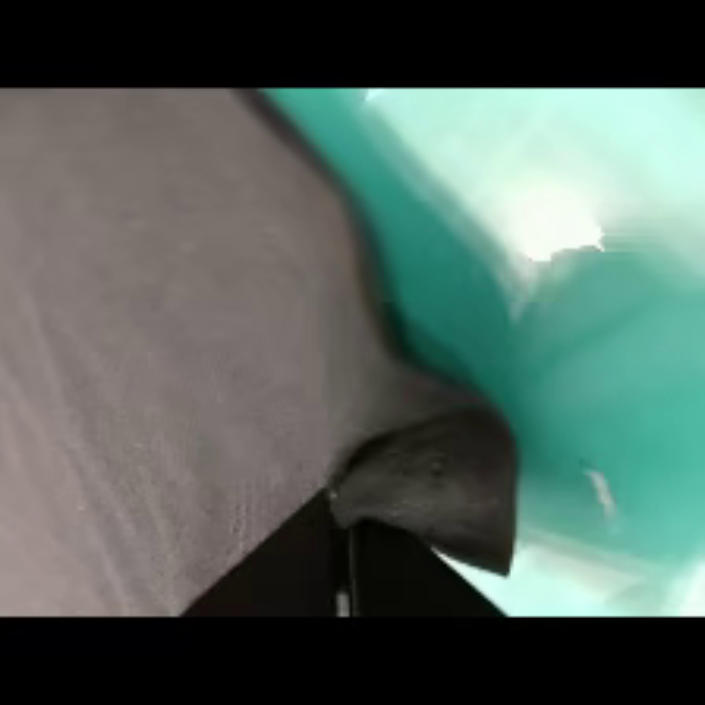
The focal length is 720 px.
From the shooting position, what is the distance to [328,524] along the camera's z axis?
0.144 metres

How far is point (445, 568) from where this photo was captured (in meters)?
0.121

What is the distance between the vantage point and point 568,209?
12.9 centimetres

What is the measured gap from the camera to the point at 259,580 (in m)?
0.116

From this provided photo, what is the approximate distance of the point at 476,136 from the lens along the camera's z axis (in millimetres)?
134

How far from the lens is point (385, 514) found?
0.141m
